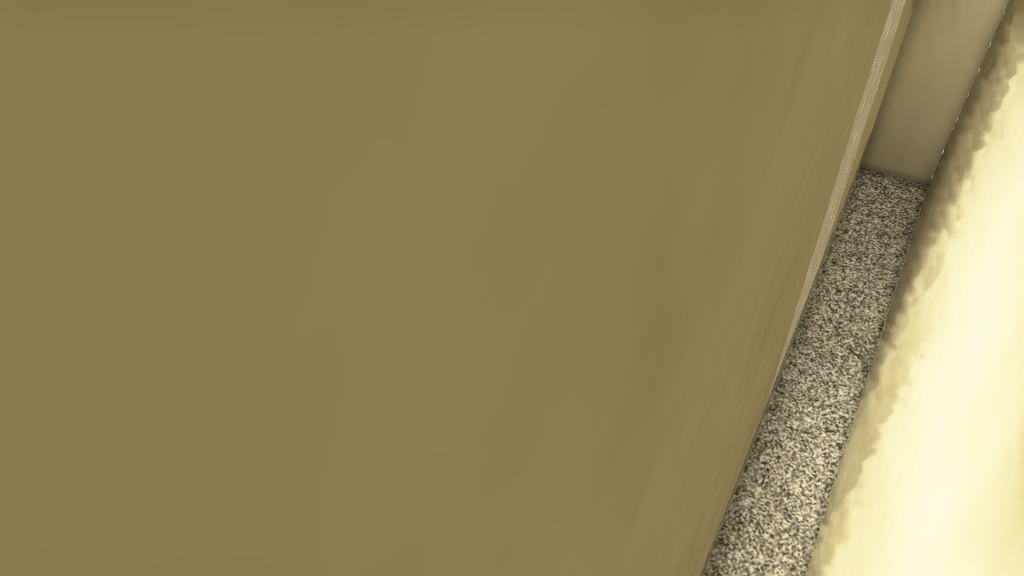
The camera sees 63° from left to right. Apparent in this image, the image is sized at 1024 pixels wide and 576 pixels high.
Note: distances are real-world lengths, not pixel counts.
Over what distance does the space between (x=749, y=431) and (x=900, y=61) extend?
144.7cm

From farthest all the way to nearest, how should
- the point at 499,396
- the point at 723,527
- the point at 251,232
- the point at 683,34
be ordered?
the point at 723,527
the point at 683,34
the point at 499,396
the point at 251,232

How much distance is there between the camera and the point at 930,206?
241.8 centimetres

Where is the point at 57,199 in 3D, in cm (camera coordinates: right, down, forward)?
(-4.1, -0.8, 7.5)

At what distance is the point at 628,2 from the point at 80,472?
15.6 cm

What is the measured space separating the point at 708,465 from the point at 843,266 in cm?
191.0

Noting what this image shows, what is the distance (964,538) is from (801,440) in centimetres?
166.9

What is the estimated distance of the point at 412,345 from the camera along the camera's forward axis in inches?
5.94

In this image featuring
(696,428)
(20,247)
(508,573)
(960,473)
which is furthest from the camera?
(960,473)

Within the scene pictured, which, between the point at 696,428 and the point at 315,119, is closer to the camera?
the point at 315,119

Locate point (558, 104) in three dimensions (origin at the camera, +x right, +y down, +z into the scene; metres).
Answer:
(0.010, -0.039, 0.176)

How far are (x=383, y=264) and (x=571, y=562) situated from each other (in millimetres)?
273

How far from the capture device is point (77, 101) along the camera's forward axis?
2.89 inches

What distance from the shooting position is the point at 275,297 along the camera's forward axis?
0.109 m

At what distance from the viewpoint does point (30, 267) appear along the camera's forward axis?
7.5 centimetres

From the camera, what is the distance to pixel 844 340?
2494 millimetres

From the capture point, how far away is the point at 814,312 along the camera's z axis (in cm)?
256.4

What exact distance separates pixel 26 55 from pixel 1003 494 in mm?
733

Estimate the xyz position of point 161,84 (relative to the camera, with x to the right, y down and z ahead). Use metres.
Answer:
(-0.034, -0.020, 0.081)

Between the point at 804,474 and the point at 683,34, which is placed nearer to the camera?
the point at 683,34

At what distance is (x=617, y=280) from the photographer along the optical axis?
27.4 cm

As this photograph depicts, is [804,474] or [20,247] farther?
[804,474]

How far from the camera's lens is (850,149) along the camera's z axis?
1.671 meters
